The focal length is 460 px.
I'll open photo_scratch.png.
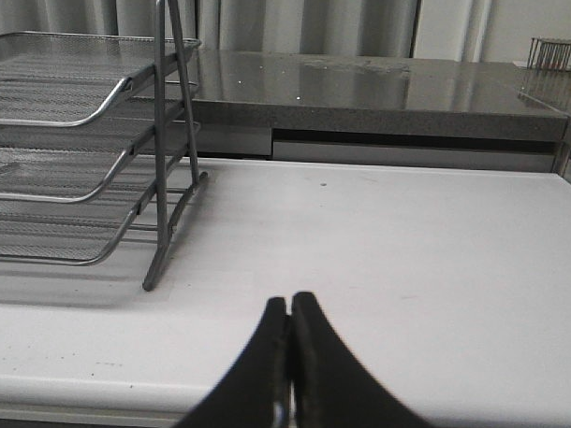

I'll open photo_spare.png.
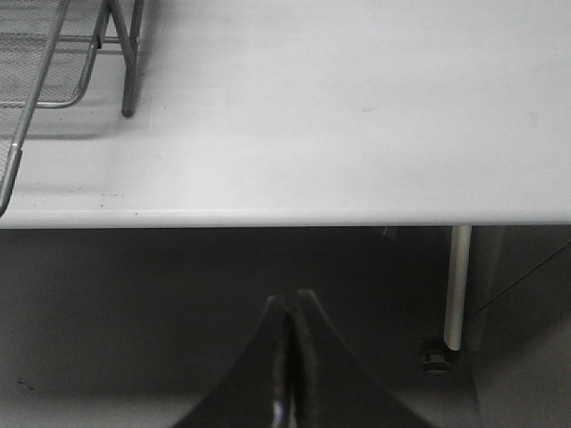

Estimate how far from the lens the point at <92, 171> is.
Somewhere near 43.0 cm.
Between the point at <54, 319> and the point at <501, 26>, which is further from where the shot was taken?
the point at <54, 319>
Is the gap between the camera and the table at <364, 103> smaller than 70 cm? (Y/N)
Y.
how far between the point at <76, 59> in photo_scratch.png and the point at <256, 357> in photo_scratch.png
I get 67.4 cm.
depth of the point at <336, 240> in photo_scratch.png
The depth is 53.1 cm.
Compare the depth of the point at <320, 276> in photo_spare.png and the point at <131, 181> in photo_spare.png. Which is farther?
Probably the point at <320, 276> in photo_spare.png.
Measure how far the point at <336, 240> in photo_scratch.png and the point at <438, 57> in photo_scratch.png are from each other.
I get 91.3 cm.
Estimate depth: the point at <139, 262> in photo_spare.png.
I'd estimate 115.4 cm.
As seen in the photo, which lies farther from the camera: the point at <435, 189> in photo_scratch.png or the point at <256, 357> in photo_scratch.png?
The point at <435, 189> in photo_scratch.png lies farther out.
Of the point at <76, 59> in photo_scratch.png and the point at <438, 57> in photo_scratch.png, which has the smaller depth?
The point at <76, 59> in photo_scratch.png sits closer.
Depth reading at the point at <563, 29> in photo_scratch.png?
Around 119.2 cm.
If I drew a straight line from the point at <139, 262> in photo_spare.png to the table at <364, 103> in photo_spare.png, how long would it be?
They're about 84.2 cm apart.
